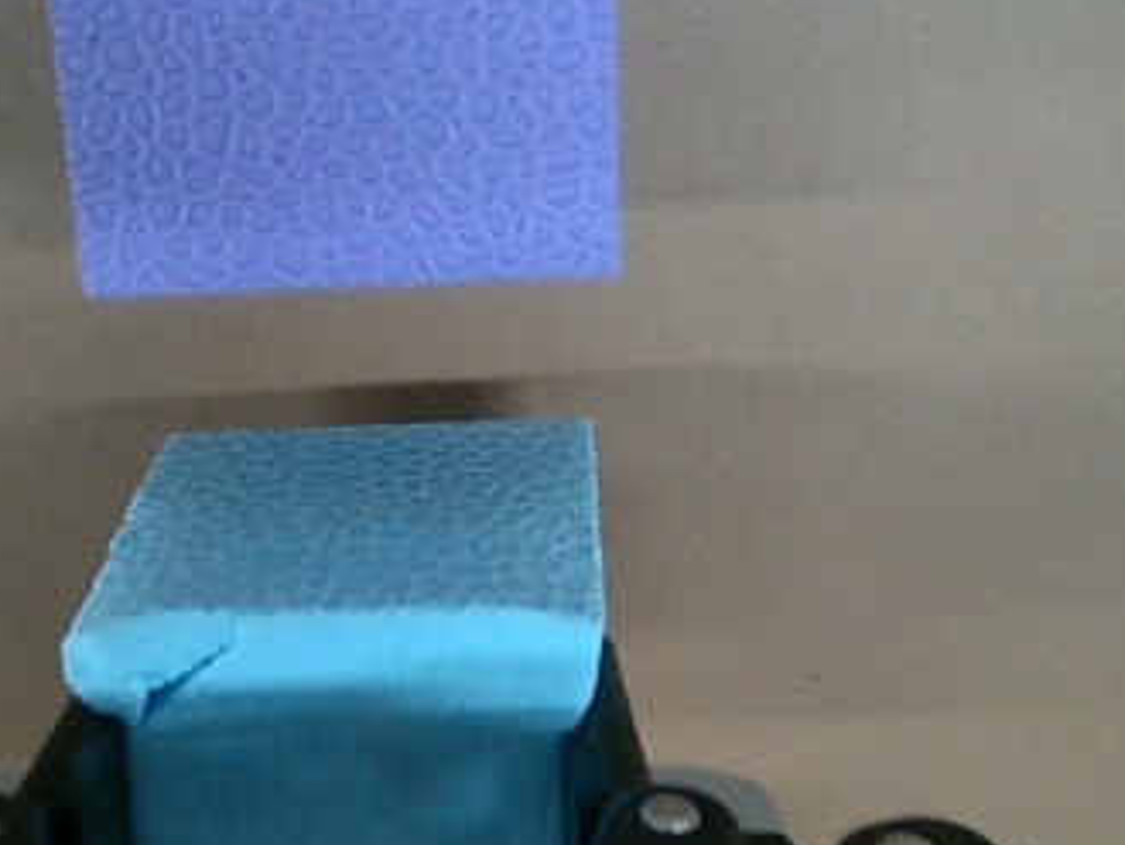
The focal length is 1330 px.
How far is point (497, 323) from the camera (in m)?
0.205
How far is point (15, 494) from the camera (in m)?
0.213
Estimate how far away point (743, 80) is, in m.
0.194
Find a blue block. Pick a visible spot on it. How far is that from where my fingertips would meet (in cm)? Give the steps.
Where the fingertips would meet: at (359, 720), depth ≈ 16.4 cm
Blue block: at (343, 627), depth ≈ 13.7 cm
Forward = object depth − fingertip depth = 13.7 − 16.4 = -2.7 cm
Right of the fingertips ≈ 0.0 cm
Down from the fingertips ≈ -2.0 cm
Straight-line distance = √(forward² + right² + down²) = √((-2.7)² + 0.0² + (-2.0)²) = 3.4 cm
